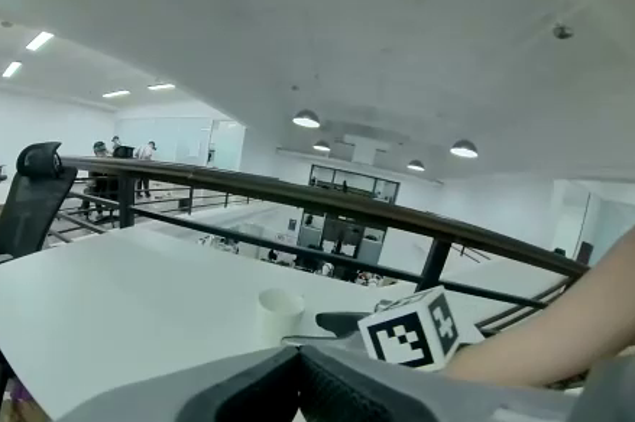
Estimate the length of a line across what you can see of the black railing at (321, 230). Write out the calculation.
Real span ~ 27.6 cm
Endpoints: (314, 264), (329, 192)
Span in pixels = sqrt((329 - 314)**2 + (264 - 192)**2) = 74 px
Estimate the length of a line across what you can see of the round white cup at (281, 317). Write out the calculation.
Real span ~ 6.8 cm
Endpoints: (258, 317), (300, 317)
Span in pixels = 300 - 258 = 42 px
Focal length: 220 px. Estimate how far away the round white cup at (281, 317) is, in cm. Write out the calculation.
Depth = focal length * real span / span in pixels = 220 * 6.8 / 42 = 35.6 cm
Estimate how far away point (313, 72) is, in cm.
379.8
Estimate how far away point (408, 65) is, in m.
2.962
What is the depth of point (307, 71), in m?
3.758
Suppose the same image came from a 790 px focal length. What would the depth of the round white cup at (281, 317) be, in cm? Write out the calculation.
Depth = focal length * real span / span in pixels = 790 * 6.8 / 42 = 127.9 cm
